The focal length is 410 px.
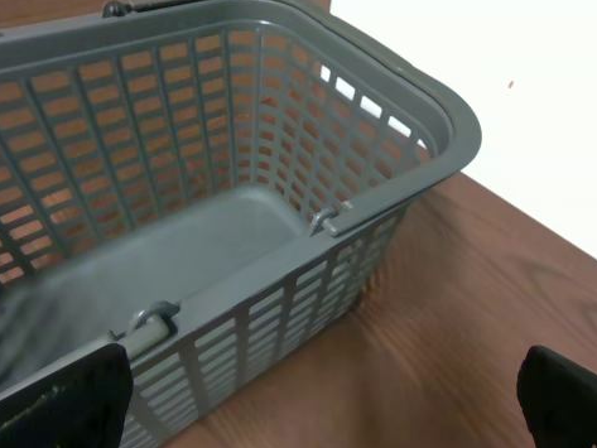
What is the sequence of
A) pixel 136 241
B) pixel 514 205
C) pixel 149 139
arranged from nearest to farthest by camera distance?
pixel 149 139 → pixel 136 241 → pixel 514 205

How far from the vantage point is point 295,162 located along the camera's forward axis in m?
0.50

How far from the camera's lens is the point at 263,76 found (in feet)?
1.50

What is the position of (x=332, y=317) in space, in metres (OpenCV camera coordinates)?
(0.037, 0.100, 0.438)

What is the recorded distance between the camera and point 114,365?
0.312 ft

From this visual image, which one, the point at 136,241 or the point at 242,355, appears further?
the point at 136,241

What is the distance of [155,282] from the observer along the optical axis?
47.9 cm

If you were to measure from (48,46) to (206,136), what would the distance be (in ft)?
0.59

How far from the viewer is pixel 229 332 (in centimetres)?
25.8

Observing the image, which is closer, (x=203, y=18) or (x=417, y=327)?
(x=203, y=18)

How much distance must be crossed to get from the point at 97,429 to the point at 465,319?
48.0cm

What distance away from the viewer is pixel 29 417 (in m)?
0.07

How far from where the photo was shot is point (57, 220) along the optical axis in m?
0.44

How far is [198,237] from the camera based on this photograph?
1.714 ft

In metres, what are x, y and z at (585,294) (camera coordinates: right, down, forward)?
(0.389, 0.096, 0.529)

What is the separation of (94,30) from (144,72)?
0.188 feet

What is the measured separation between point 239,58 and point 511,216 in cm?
45.9

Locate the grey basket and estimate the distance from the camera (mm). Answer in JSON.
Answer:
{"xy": [231, 147], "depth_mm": 519}
